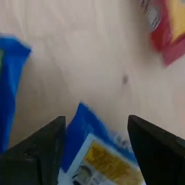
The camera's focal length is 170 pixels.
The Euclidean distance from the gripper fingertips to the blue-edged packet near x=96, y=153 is 22 millimeters.
